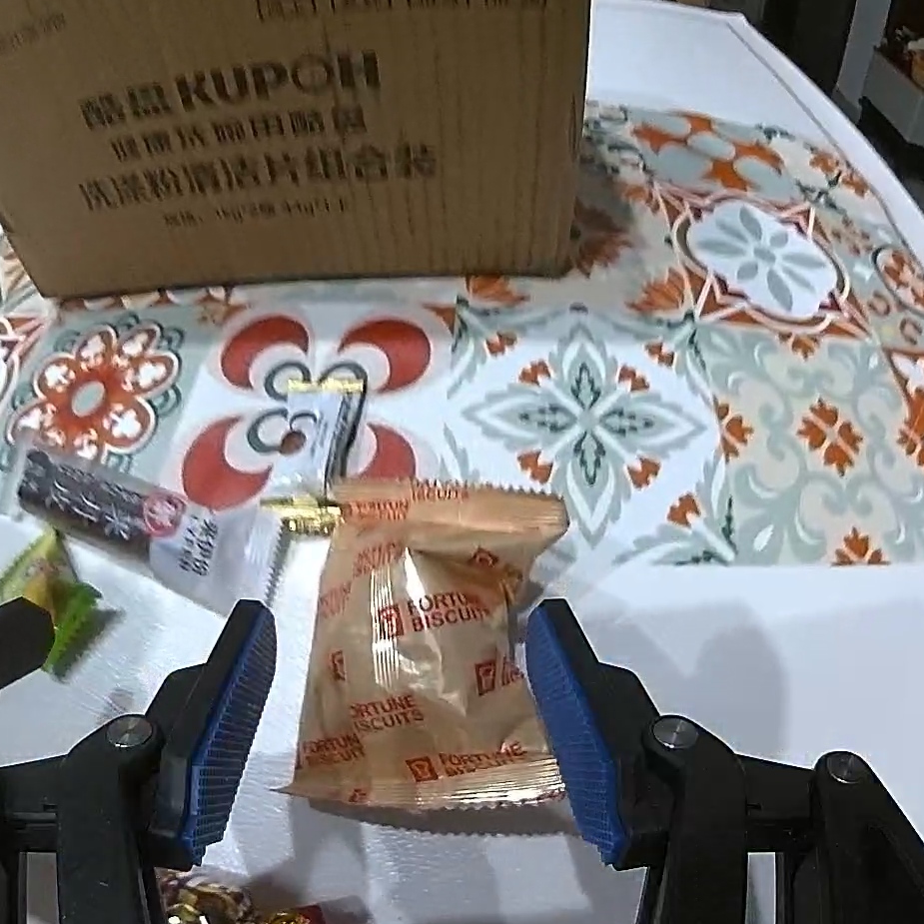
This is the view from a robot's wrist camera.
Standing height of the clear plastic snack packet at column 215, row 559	0.019 metres
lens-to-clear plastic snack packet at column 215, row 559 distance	0.162 metres
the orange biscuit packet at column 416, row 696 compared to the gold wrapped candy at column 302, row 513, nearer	the orange biscuit packet
